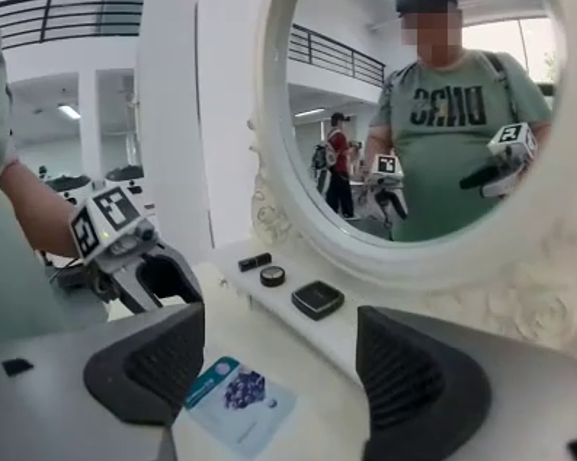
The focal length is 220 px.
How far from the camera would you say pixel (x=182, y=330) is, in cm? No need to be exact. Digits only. 7
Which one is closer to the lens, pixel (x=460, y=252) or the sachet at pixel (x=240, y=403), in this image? pixel (x=460, y=252)
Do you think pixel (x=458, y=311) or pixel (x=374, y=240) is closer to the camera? pixel (x=458, y=311)
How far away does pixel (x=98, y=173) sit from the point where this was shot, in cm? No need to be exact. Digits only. 213
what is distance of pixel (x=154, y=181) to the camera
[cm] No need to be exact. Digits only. 85
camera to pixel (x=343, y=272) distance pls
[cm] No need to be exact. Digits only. 37
